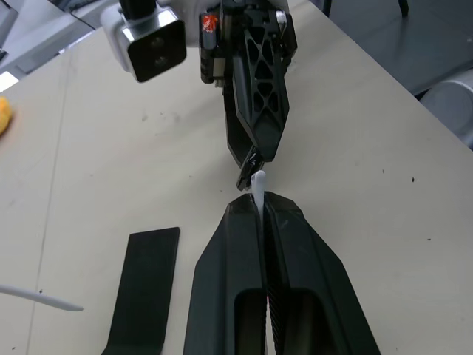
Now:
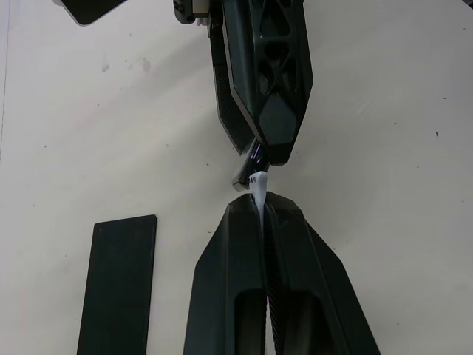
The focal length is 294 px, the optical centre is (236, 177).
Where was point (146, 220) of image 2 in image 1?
[172, 231]
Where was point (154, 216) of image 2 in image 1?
[178, 228]
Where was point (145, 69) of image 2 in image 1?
[175, 120]
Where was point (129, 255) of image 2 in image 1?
[157, 257]
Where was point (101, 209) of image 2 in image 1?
[135, 224]
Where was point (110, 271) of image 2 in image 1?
[140, 270]
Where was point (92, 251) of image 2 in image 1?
[126, 255]
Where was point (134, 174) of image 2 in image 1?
[163, 198]
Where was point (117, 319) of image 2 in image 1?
[144, 305]
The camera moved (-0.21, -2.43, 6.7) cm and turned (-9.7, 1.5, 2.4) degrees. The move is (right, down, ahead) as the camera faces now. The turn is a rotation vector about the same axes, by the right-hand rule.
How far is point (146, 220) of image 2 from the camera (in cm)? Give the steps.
Match in image 1: (172, 231)
Lens distortion: small
Without the rotation = (172, 231) rotated by (9.7, -1.5, -2.4) degrees = (166, 184)
Shift in y = 184 − 220 = -36 px
Pixels from centre = 184 − 177 = 7 px
Depth = (focal length × move down − pixels from centre × move ahead) / shift = (294 × (-2.43) − 7 × 6.7) / (-36) = (-714.42 − 46.9) / (-36) = -761.32 / (-36) = 21.1 cm
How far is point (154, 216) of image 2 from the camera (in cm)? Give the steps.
Match in image 1: (178, 228)
Lens distortion: small
Without the rotation = (178, 228) rotated by (9.7, -1.5, -2.4) degrees = (172, 180)
Shift in y = 180 − 216 = -36 px
Pixels from centre = 180 − 177 = 3 px
Depth = (focal length × move down − pixels from centre × move ahead) / shift = (294 × (-2.43) − 3 × 6.7) / (-36) = (-714.42 − 20.1) / (-36) = -734.52 / (-36) = 20.4 cm
